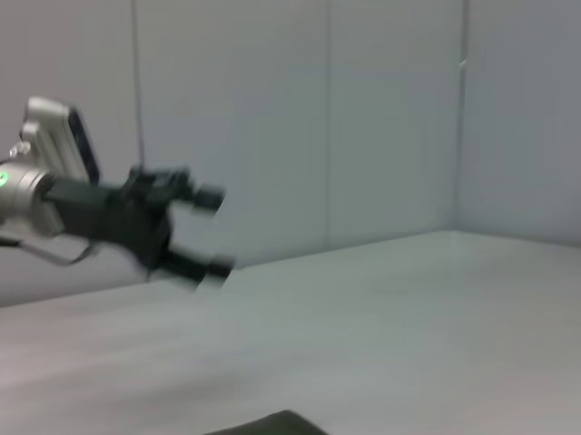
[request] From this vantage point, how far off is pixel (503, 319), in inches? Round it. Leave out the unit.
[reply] 27
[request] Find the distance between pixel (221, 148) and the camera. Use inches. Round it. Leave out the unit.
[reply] 38
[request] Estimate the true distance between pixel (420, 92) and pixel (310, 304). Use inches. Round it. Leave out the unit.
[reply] 26
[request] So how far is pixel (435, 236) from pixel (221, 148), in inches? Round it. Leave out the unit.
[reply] 22
